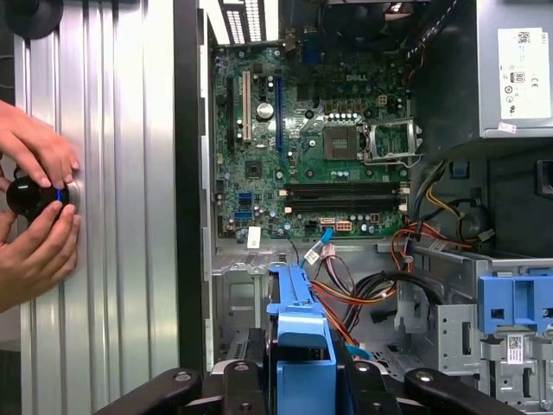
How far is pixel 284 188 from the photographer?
42.4cm

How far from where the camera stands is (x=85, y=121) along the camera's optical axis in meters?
0.454

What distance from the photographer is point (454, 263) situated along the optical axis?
12.73 inches

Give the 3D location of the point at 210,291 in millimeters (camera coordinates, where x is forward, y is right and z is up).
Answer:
(286, -55, -67)

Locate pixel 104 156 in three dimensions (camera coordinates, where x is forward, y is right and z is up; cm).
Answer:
(45.3, -22.9, 7.5)

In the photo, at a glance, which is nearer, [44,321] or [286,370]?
[286,370]

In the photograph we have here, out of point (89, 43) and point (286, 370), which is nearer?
point (286, 370)

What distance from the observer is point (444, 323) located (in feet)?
0.940

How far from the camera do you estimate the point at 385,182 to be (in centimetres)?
42.5

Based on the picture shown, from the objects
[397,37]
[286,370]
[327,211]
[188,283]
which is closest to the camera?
[286,370]

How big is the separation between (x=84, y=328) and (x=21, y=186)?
0.200 meters

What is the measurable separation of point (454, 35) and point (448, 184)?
0.599 ft

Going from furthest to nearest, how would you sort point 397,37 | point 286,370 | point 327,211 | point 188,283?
point 327,211, point 397,37, point 188,283, point 286,370

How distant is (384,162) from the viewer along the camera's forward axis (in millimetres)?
430

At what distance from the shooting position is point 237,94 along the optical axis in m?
0.430

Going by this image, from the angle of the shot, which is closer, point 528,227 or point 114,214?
point 528,227

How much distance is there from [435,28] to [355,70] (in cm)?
9.9

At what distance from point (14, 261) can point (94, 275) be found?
3.58 inches

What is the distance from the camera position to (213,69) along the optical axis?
432 mm

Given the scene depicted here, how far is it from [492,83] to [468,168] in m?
0.169

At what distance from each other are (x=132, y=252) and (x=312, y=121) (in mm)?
291

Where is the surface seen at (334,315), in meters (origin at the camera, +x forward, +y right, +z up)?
(0.382, 0.065, -0.115)

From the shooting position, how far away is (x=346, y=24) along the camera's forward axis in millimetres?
328
